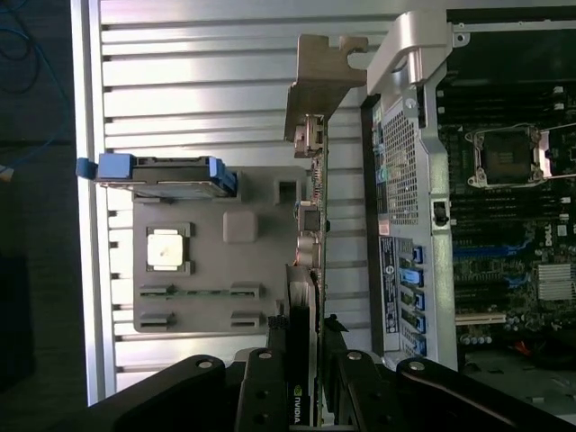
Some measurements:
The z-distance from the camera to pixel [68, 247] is 125.5 centimetres.
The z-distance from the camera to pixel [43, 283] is 125.4 centimetres.
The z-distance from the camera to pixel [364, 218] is 44.5 centimetres.
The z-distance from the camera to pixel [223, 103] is 44.7 centimetres.
